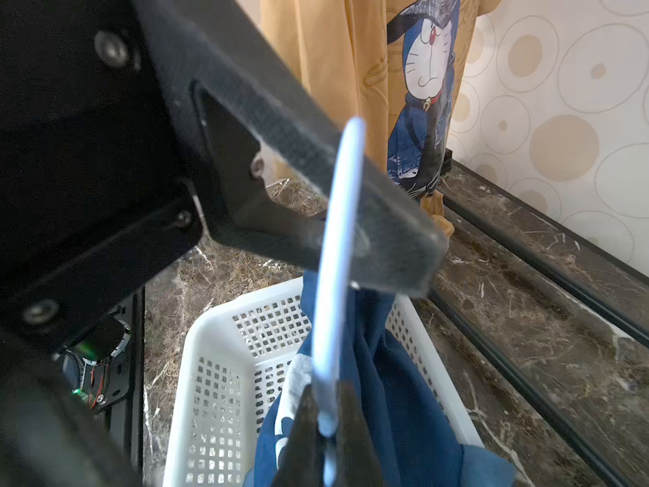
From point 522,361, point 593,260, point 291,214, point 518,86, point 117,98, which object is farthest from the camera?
point 518,86

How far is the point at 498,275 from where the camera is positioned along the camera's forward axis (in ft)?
1.404

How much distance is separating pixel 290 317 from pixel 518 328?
31.4 cm

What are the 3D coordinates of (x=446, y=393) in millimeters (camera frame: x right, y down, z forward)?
(110, 126, 245)

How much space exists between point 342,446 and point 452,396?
0.222 metres

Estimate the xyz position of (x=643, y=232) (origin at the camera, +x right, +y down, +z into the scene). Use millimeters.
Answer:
(477, -16, 397)

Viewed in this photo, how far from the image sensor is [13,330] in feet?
0.202

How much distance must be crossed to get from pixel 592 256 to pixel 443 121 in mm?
316

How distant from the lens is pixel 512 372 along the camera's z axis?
31.2 centimetres

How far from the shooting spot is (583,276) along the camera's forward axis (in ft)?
1.326

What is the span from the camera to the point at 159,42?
0.198 ft

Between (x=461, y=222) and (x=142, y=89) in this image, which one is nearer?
(x=142, y=89)

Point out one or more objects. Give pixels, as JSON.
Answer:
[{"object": "light-blue hanger", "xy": [340, 212]}]

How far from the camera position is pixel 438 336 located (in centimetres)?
38.3

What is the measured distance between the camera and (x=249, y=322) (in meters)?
0.365

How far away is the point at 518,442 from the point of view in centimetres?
29.7

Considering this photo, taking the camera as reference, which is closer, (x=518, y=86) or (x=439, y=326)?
(x=439, y=326)

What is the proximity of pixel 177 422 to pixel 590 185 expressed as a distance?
65.1 centimetres
